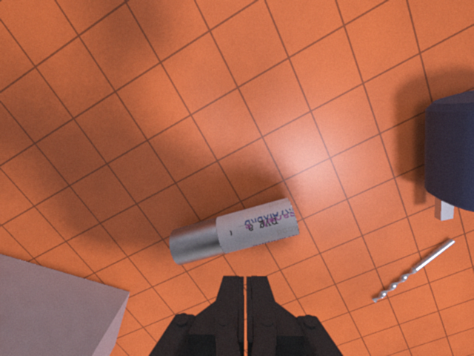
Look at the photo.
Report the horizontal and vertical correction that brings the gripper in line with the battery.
left 0.006 m, up 0.019 m
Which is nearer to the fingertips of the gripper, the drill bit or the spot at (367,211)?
the spot at (367,211)
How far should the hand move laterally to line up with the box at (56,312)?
left 0.108 m
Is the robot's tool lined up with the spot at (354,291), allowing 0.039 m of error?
no
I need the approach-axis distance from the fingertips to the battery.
0.017 m
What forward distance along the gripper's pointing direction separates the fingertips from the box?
0.008 m
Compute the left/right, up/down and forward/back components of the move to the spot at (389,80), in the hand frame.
right 0.072 m, up 0.094 m, forward 0.039 m
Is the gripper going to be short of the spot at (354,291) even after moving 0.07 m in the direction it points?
no
